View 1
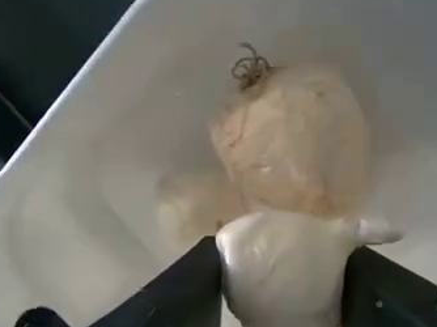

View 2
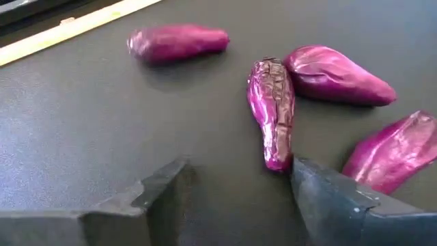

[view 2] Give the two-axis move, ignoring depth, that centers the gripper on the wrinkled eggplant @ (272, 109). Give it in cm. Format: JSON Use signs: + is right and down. {"right_cm": 1.5, "down_cm": -2.6}
